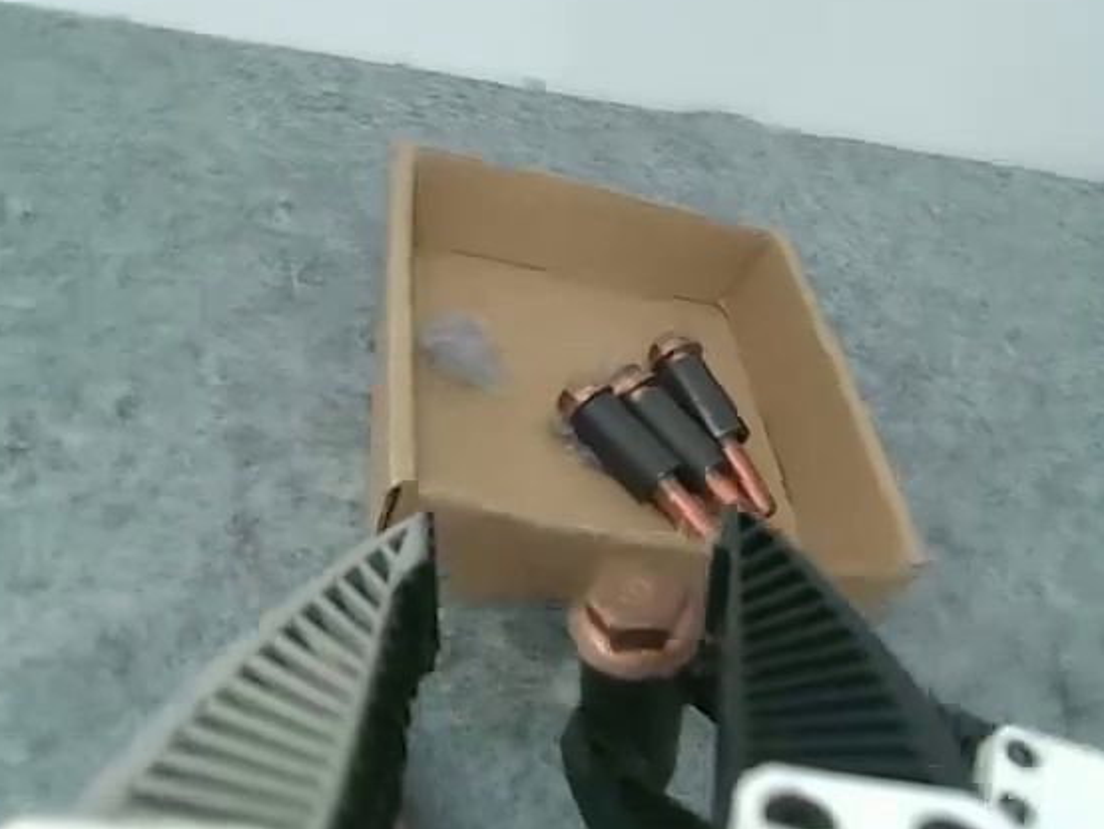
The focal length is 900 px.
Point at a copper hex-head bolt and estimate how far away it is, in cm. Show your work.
Location: (622, 445)
Edge pixels: (620, 482), (661, 442)
Span in the image = √((661 - 620)² + (482 - 442)²) = 57 px
Physical span ≈ 1.9 cm
Depth = focal length × physical span / span in the image = 900 × 1.9 / 57 = 30.0 cm
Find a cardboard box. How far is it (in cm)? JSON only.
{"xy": [574, 272], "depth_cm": 37.8}
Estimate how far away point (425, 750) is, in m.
0.20
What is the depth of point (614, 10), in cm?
49.8
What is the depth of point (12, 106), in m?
0.34
